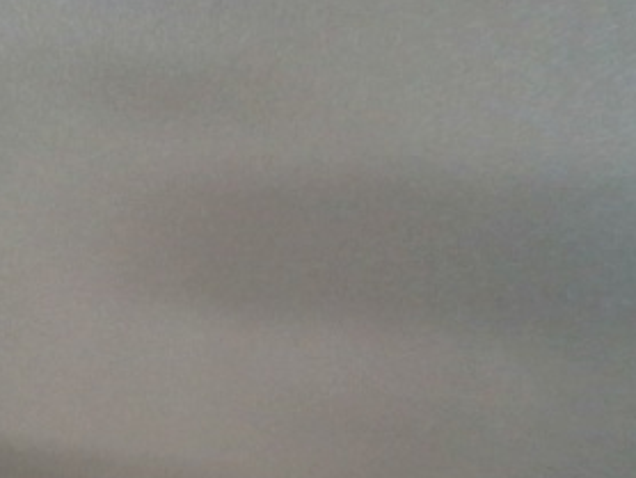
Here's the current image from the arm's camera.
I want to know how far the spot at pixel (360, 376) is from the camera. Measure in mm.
207 mm
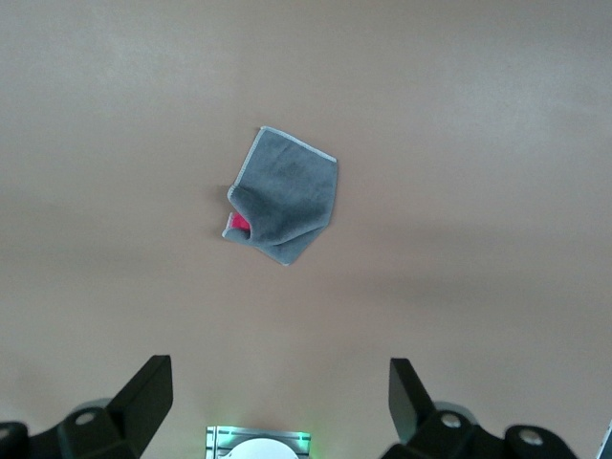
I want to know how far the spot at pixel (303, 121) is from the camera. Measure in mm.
543 mm
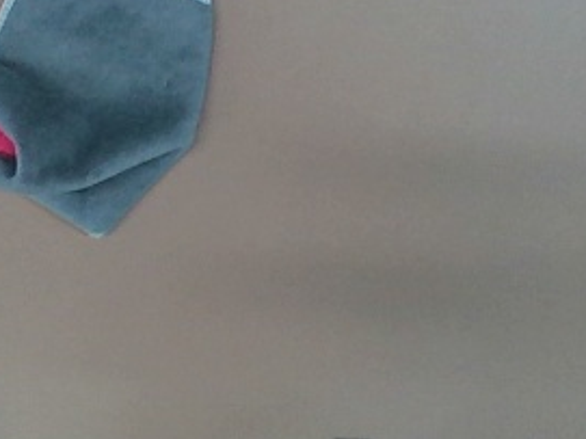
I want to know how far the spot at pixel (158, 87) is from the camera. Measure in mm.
557 mm
